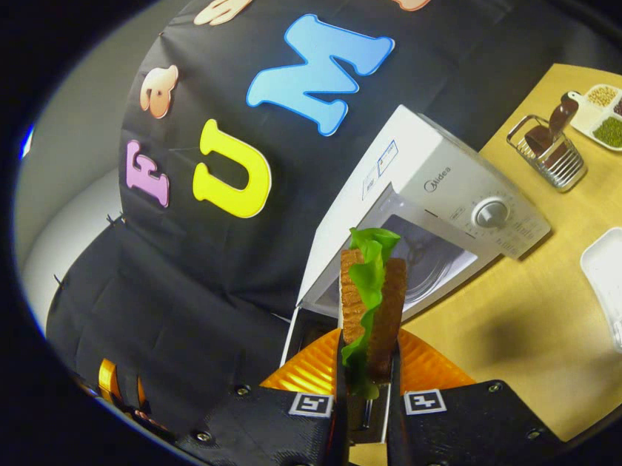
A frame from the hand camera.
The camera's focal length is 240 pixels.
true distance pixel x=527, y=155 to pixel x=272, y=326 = 98.1 cm.
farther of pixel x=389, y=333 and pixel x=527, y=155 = Pixel x=527, y=155.
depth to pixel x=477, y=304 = 31.3 cm.
